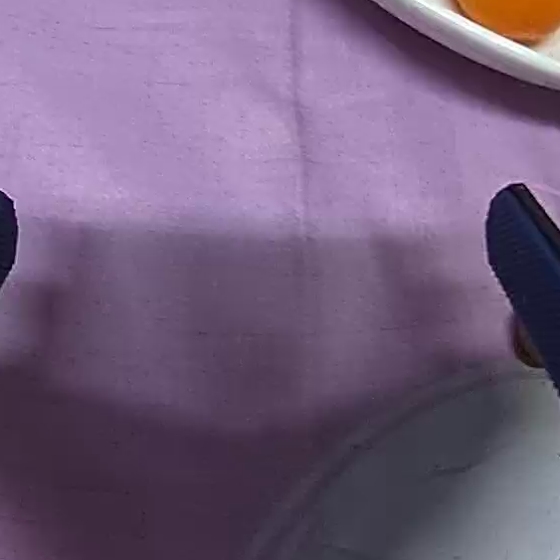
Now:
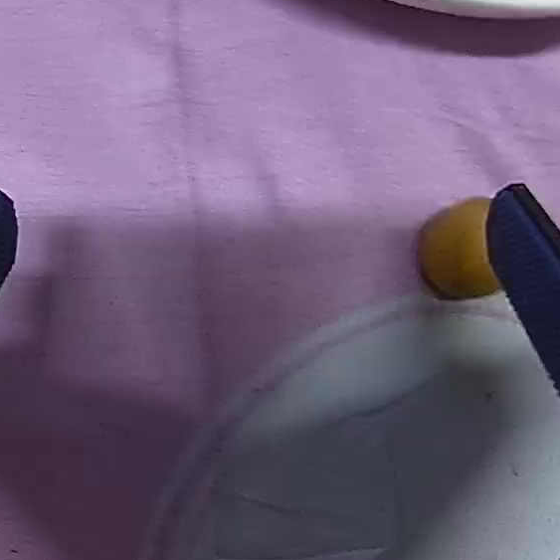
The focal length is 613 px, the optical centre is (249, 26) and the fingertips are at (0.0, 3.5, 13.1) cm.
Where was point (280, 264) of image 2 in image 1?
[386, 326]
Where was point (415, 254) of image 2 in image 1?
[510, 322]
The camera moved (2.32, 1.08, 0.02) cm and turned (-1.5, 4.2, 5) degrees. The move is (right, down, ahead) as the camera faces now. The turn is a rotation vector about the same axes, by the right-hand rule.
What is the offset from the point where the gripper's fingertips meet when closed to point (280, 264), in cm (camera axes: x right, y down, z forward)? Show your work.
In image 1: (386, 326)
Lens distortion: too large to triangulate
Depth by eye ≈ 14.2 cm
Right of the camera ≈ 0.7 cm
Down from the camera ≈ 5.8 cm
Offset = (right, down, depth) - fingertips = (0.7, 5.8, 14.2) - (0.0, 3.5, 13.1) = (0.7, 2.3, 1.1) cm
Between the fingers? no
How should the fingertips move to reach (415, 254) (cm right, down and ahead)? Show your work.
In image 1: (510, 322)
Lens distortion: too large to triangulate
Depth by eye ≈ 14.7 cm
Right of the camera ≈ 4.3 cm
Down from the camera ≈ 5.9 cm
Offset = (right, down, depth) - fingertips = (4.3, 5.9, 14.7) - (0.0, 3.5, 13.1) = (4.3, 2.4, 1.6) cm
Between the fingers? no
